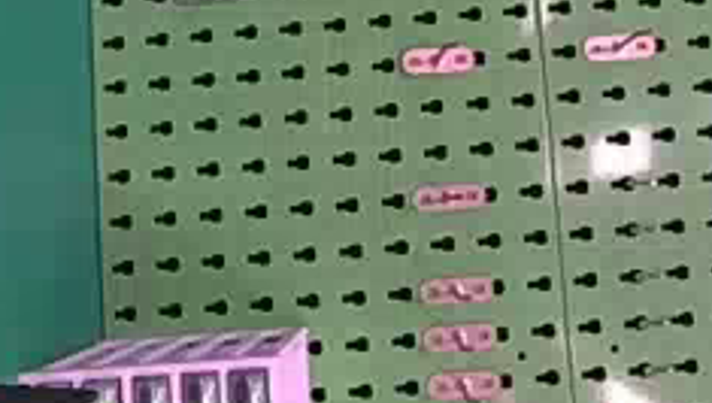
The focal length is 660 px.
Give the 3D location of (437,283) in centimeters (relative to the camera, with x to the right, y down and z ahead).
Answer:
(8.9, 8.7, 70.7)

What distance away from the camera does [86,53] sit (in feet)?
2.389

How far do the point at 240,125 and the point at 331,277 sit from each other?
0.638 feet

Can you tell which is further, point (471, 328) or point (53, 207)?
point (471, 328)

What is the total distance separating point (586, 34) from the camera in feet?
2.282

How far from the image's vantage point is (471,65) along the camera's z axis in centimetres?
70.0

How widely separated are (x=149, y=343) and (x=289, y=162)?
0.783ft

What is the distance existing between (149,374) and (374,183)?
29.0 cm

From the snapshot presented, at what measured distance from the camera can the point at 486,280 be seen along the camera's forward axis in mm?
702

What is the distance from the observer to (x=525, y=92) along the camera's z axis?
700 millimetres

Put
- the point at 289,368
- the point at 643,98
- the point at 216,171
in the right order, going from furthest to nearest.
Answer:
the point at 216,171 > the point at 643,98 > the point at 289,368

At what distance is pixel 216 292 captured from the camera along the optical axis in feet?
2.387

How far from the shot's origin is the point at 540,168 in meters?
0.699

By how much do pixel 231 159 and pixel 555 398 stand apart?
0.434 meters

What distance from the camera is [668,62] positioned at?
0.687m

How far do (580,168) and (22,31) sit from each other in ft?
1.865

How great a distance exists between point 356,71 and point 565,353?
0.380m

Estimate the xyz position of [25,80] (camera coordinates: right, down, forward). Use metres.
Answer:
(-0.303, -0.113, 0.618)

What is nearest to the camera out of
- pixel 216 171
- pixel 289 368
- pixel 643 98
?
pixel 289 368

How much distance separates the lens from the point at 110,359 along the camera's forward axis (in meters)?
0.634

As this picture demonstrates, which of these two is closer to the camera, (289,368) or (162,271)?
(289,368)

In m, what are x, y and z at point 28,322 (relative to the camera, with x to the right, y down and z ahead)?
(-0.288, 0.106, 0.607)
